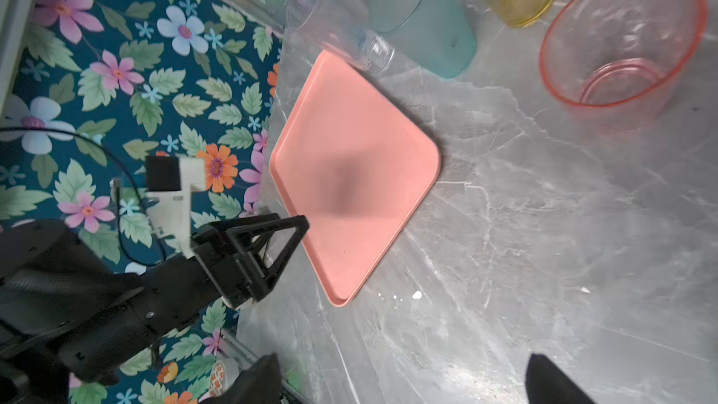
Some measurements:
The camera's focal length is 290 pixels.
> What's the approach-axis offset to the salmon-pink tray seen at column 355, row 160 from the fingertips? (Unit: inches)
Still 15.0 in.
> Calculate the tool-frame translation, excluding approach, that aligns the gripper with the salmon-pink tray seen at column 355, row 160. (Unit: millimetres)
Move 66 mm left and 53 mm down.
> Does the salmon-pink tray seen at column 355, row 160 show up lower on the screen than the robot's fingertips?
No.
